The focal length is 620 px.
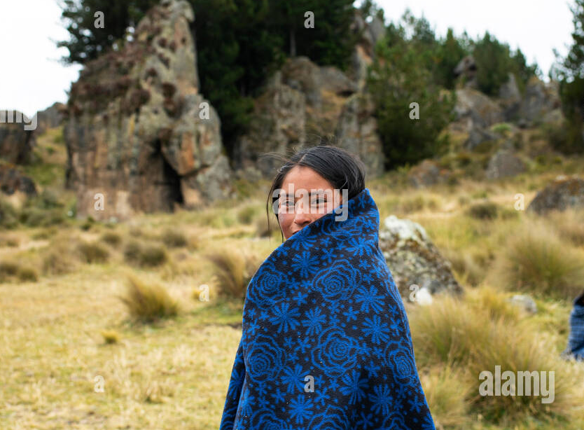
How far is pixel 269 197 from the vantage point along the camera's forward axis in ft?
6.45

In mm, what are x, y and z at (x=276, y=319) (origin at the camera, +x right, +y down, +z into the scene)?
(-38, 270, 1594)

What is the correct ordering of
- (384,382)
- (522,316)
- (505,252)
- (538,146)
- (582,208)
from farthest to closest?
(538,146), (582,208), (505,252), (522,316), (384,382)

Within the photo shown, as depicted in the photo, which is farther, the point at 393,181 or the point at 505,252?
the point at 393,181

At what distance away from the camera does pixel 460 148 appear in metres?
40.1

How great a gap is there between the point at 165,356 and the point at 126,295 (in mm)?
1928

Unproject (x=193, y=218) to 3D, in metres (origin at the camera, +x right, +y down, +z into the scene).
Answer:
(-3.17, 0.13, 20.17)

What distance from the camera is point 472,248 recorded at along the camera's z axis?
10.1 m

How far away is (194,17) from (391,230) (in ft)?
77.2

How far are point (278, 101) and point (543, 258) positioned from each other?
24.4 m

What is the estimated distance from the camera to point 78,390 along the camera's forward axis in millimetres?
4931

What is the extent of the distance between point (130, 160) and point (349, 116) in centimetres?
1060

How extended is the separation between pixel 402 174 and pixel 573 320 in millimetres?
21578

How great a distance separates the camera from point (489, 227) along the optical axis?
12.3 metres

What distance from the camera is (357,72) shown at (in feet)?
126

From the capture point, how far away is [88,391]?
491 cm

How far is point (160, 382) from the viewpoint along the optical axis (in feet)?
16.6

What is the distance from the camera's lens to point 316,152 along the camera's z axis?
182 cm

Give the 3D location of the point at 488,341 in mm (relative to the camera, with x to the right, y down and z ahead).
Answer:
(1516, 976, 4725)

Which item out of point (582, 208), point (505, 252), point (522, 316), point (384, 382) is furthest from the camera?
point (582, 208)

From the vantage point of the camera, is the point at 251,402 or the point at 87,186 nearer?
the point at 251,402

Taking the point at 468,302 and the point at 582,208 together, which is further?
the point at 582,208

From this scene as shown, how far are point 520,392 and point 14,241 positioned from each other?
50.4ft
